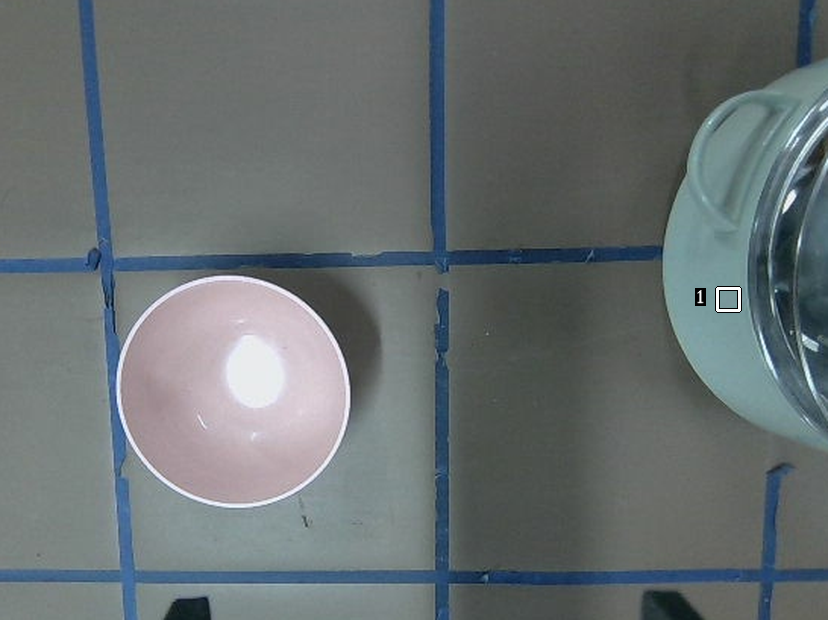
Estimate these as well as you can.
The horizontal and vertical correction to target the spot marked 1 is 0.184 meters to the right and 0.068 meters up.
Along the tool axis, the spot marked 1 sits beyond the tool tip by 0.227 meters.
